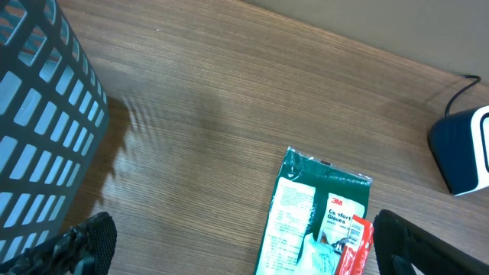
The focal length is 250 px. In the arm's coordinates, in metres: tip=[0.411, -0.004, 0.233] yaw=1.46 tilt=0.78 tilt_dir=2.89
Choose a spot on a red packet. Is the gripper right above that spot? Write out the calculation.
Red packet: at (355, 250)
Going straight down, the gripper lands at: (218, 221)
Error right in the image ≈ 0.182 m
Error up in the image ≈ -0.038 m
Image right, in the arm's axes = (cos(yaw), sin(yaw)) = (cos(1.46), sin(1.46)) = (0.111, 0.994)
Image up, in the arm's axes = (-sin(yaw), cos(yaw)) = (-0.994, 0.111)
Move = error right × image right + error up × image up = 0.182 × (0.111, 0.994) + (-0.038) × (-0.994, 0.111) = (0.058, 0.177) m
New position = tip + move = (0.411, -0.004) + (0.058, 0.177) = (0.469, 0.173) m
Distance to move = √(0.058² + 0.177²) = 0.186 m
Lined up (within 0.02 m)? 0.186 ≥ 0.02, so no
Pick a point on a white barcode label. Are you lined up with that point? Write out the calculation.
White barcode label: at (355, 234)
Going straight down, the gripper lands at: (218, 221)
Error right in the image ≈ 0.185 m
Error up in the image ≈ -0.017 m
Image right, in the arm's axes = (cos(yaw), sin(yaw)) = (cos(1.46), sin(1.46)) = (0.111, 0.994)
Image up, in the arm's axes = (-sin(yaw), cos(yaw)) = (-0.994, 0.111)
Move = error right × image right + error up × image up = 0.185 × (0.111, 0.994) + (-0.017) × (-0.994, 0.111) = (0.037, 0.182) m
New position = tip + move = (0.411, -0.004) + (0.037, 0.182) = (0.448, 0.178) m
Distance to move = √(0.037² + 0.182²) = 0.186 m
Lined up (within 0.02 m)? 0.186 ≥ 0.02, so no
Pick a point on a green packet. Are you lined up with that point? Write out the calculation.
Green packet: at (319, 195)
Going straight down, the gripper lands at: (218, 221)
Error right in the image ≈ 0.137 m
Error up in the image ≈ 0.034 m
Image right, in the arm's axes = (cos(yaw), sin(yaw)) = (cos(1.46), sin(1.46)) = (0.111, 0.994)
Image up, in the arm's axes = (-sin(yaw), cos(yaw)) = (-0.994, 0.111)
Move = error right × image right + error up × image up = 0.137 × (0.111, 0.994) + 0.034 × (-0.994, 0.111) = (-0.019, 0.140) m
New position = tip + move = (0.411, -0.004) + (-0.019, 0.140) = (0.392, 0.136) m
Distance to move = √((-0.019)² + 0.140²) = 0.141 m
Lined up (within 0.02 m)? 0.141 ≥ 0.02, so no
